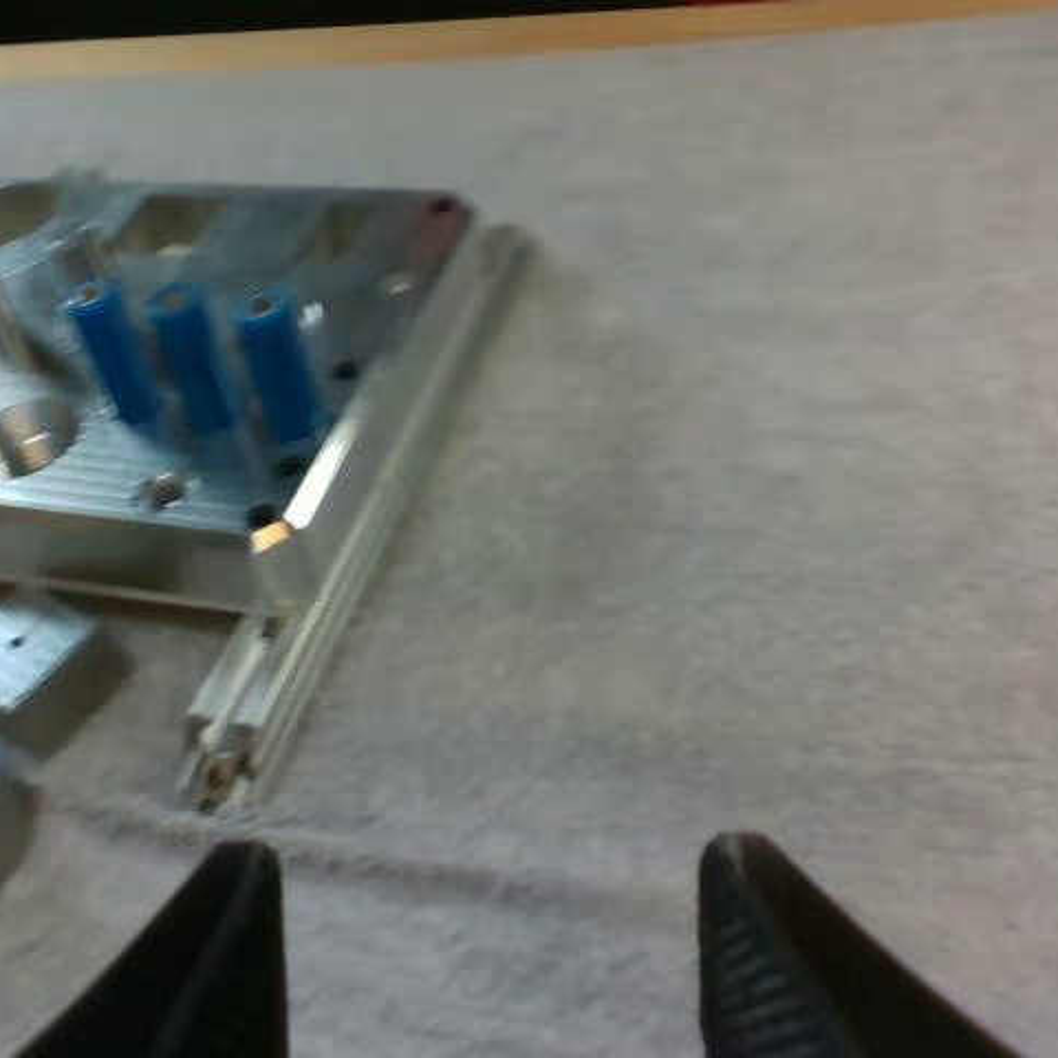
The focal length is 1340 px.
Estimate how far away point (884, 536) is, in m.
0.43
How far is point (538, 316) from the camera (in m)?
0.55
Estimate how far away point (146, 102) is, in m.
0.74
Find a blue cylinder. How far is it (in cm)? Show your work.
Position in the image: (98, 314)
Edge pixels: (84, 284), (153, 422)
Apparent size = sqrt((153 - 84)^2 + (422 - 284)^2) = 154 px
Actual size ≈ 5.0 cm
Distance = focal length * actual size / apparent size = 1340 * 5.0 / 154 = 43.5 cm
